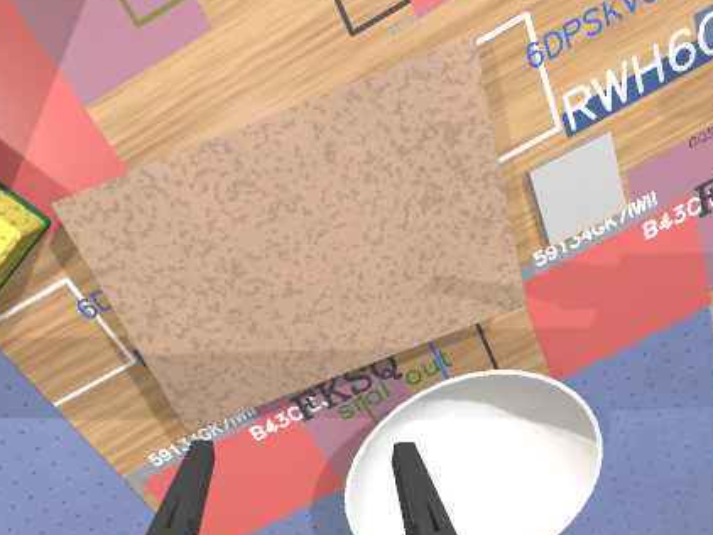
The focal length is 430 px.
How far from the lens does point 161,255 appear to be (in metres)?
0.198

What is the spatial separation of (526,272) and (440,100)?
120 mm

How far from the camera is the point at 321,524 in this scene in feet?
0.991

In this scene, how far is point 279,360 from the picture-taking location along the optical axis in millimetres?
229

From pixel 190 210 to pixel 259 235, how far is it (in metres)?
0.035

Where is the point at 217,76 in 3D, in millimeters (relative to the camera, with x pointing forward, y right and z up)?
(200, -67, 91)

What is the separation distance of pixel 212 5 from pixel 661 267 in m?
0.294

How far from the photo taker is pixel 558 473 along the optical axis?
0.305 meters

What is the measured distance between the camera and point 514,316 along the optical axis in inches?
10.93

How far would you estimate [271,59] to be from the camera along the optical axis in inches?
8.00

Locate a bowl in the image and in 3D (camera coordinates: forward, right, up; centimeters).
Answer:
(480, 466), at (30.6, 8.4, -14.0)

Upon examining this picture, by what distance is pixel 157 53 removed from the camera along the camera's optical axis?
7.53 inches

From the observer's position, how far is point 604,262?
0.279 meters

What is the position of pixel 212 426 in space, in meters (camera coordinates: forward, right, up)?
(0.257, -0.092, -0.100)

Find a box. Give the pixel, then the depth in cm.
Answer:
[308,238], 21.2 cm

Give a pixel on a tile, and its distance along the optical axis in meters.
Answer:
(576,189), 0.255 meters
